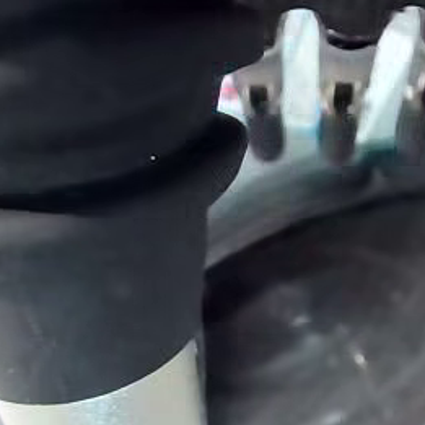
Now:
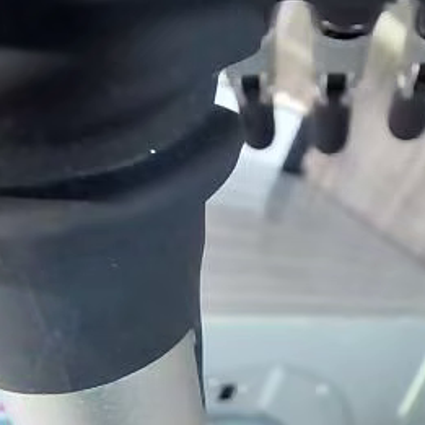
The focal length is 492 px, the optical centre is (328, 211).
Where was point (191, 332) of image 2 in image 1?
on the gripper
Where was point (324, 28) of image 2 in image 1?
on the gripper
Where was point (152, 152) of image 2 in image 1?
on the gripper
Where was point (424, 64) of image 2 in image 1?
on the gripper
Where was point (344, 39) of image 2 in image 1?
on the gripper
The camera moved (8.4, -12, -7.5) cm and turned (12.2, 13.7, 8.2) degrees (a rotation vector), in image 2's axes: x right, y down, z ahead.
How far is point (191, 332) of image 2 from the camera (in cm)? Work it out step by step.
Match in image 1: it moves with the camera, so can't triangulate
Depth by eye ≈ 7.8 cm
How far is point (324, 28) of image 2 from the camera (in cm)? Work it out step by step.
Match in image 1: it moves with the camera, so can't triangulate
Depth by eye ≈ 10.5 cm
